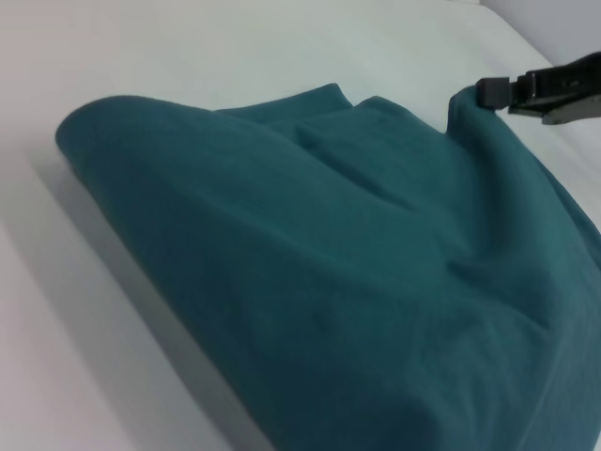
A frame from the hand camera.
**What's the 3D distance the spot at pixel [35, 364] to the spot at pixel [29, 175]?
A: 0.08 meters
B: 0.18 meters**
A

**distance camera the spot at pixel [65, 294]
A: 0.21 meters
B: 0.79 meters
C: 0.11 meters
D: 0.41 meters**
A

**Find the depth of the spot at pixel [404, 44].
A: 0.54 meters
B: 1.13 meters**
A

